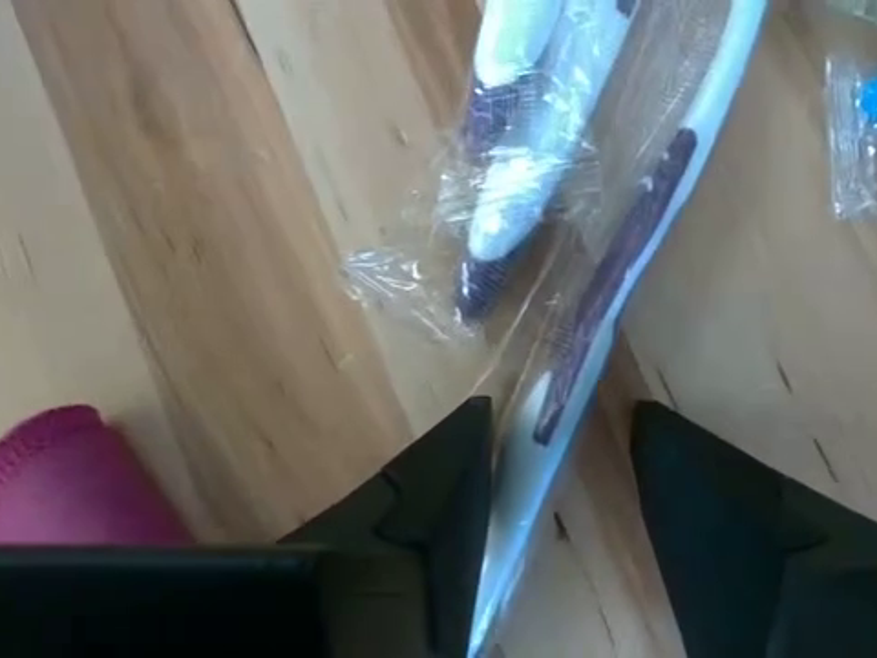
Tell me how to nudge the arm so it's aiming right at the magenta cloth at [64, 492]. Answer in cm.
Translate 8.9 cm to the left and 0.6 cm down.
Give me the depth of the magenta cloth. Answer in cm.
I'd estimate 10.3 cm.
